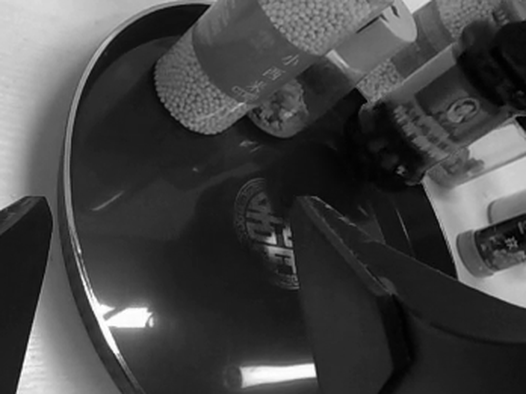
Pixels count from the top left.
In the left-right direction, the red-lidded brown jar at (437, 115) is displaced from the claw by 15.6cm right.
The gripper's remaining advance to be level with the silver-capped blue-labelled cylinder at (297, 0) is 14.1cm.
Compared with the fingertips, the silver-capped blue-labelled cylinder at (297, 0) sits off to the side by 5.5cm right.
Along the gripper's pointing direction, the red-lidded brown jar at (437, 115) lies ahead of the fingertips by 15.7cm.
